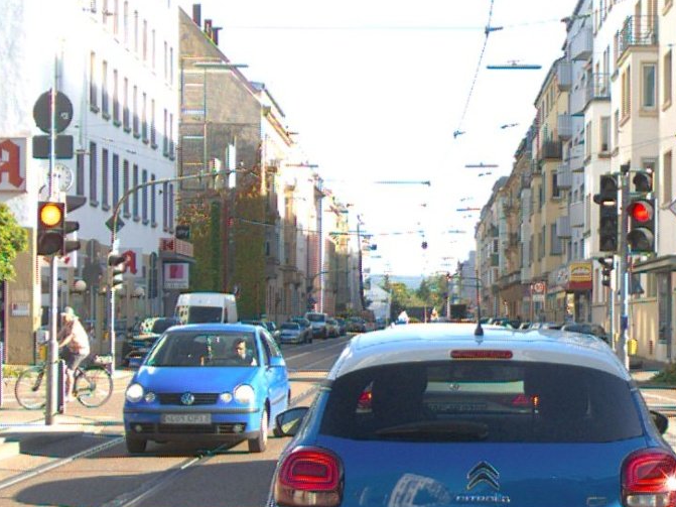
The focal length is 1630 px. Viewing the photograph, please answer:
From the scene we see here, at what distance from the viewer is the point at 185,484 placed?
15.6 m

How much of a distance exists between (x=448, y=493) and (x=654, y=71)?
5324cm

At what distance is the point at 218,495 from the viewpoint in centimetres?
1436

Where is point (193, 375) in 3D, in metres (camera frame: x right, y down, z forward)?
(-1.67, 1.35, 19.08)

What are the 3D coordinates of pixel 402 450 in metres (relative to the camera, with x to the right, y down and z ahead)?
(0.24, 0.68, 5.91)

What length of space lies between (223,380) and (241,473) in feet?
8.92

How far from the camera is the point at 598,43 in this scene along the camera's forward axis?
78691 millimetres

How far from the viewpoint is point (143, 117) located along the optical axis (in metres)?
68.5

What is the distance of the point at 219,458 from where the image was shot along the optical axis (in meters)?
18.3

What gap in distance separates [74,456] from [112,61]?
44197 millimetres

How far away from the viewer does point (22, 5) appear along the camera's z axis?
50042mm

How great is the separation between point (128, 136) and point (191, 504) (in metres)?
52.1

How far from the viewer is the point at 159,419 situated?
18.8 meters

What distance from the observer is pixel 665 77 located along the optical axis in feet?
184

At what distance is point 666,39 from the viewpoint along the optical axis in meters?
55.8

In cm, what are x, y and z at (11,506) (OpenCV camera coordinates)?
(-271, 202, 1379)
